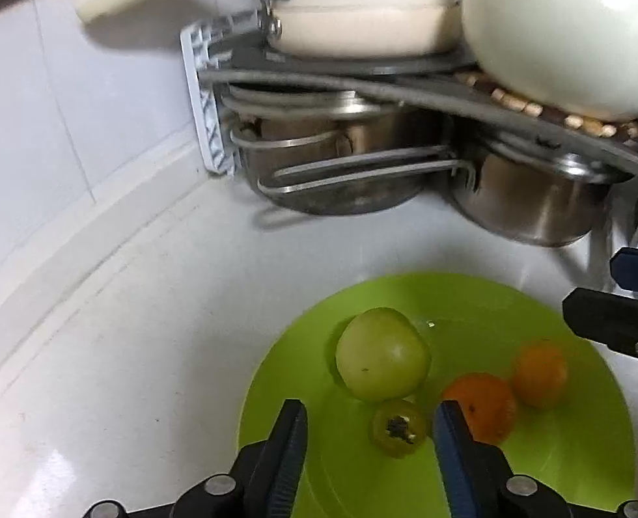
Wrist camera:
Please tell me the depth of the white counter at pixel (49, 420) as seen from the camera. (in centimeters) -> Maybe 22.1 cm.
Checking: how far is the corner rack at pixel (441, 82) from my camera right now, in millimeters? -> Looks like 250 mm.
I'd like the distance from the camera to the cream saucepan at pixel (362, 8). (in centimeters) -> Looks like 24.8 cm.
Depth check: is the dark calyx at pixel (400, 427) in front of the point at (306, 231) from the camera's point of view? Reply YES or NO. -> YES.
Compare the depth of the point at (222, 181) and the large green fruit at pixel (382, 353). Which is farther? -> The more distant is the point at (222, 181).
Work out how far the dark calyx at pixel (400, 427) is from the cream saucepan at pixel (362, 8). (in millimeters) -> That's roughly 274 mm.
